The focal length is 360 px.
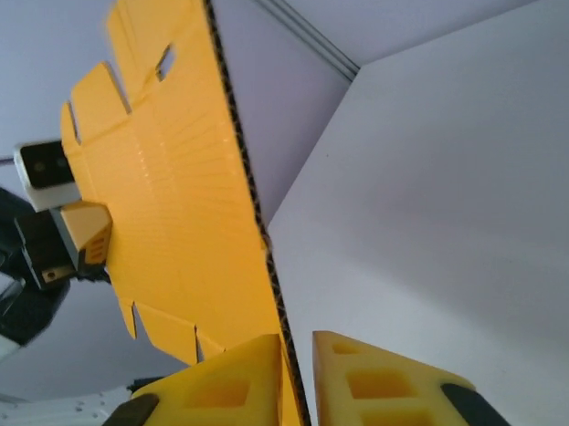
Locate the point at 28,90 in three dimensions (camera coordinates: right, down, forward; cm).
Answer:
(-44.4, -21.3, 61.8)

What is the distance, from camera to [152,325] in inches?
10.77

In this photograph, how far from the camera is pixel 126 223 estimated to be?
238 mm

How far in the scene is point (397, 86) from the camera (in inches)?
26.08

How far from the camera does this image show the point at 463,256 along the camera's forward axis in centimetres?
36.9

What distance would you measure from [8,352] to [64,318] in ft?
1.261

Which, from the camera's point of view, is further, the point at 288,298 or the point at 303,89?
the point at 303,89

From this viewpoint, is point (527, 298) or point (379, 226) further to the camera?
point (379, 226)

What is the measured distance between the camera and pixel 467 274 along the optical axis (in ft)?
1.163

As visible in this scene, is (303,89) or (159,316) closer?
(159,316)

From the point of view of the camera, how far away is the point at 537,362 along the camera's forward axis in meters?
0.269

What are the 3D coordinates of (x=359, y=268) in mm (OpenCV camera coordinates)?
(104, 77, 495)

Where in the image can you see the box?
(167, 194)

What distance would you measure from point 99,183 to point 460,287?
13.28 inches

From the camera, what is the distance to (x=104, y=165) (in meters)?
0.233

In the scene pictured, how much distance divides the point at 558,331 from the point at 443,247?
14.2cm

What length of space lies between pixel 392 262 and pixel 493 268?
130 millimetres

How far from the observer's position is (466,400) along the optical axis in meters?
0.058
